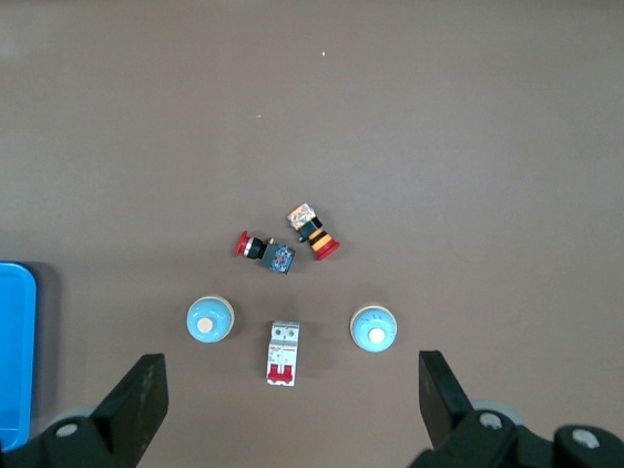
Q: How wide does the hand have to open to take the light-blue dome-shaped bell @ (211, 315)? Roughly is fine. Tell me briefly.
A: I'd put it at 60 millimetres.
